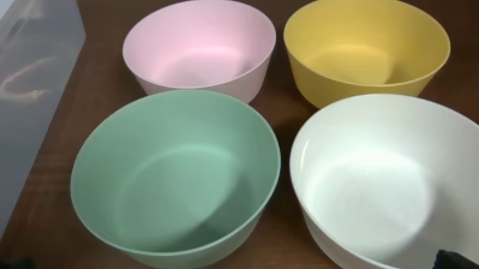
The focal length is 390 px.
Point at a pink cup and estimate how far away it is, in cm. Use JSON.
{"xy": [199, 45], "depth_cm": 36.3}
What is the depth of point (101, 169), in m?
0.244
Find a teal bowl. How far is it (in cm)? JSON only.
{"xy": [178, 165], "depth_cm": 27.6}
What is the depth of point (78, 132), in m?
0.311
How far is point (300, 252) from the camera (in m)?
0.230
